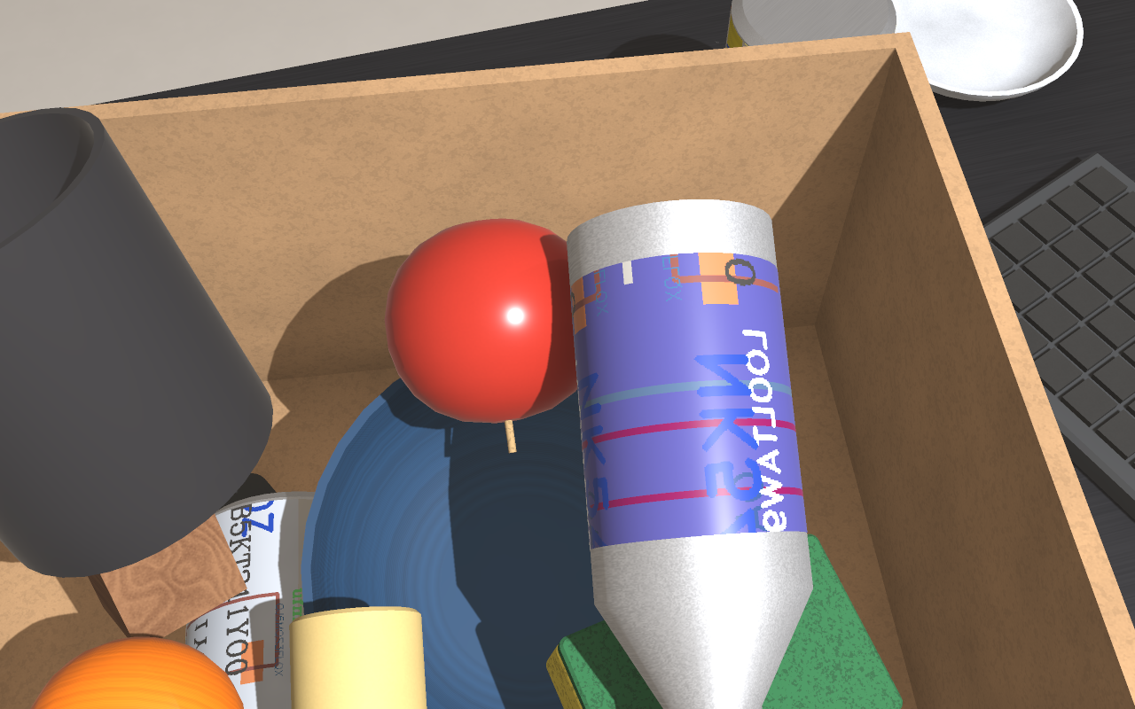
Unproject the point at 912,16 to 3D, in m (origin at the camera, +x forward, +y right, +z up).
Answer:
(0.650, 0.184, 0.180)

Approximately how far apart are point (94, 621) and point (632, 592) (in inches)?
10.32

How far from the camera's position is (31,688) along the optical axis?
0.463 metres

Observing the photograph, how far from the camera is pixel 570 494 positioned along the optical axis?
45.3 centimetres

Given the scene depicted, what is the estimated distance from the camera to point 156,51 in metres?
1.737

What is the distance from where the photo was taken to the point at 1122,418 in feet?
1.656

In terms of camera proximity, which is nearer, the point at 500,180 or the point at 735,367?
the point at 735,367

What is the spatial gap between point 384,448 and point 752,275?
15.5 centimetres

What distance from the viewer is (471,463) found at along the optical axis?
446 mm

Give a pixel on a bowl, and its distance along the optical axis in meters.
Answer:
(991, 44), 0.640 meters

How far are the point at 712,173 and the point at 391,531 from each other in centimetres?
17.4

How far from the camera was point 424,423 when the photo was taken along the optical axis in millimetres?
431

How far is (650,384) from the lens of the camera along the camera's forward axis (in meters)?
0.321

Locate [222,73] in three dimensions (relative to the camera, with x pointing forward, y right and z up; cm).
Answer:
(171.4, -48.5, 39.5)

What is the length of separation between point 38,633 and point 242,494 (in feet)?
0.303

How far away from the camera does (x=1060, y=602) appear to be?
0.324 metres

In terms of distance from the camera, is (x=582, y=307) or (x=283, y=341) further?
(x=283, y=341)

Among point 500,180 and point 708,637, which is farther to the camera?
point 500,180
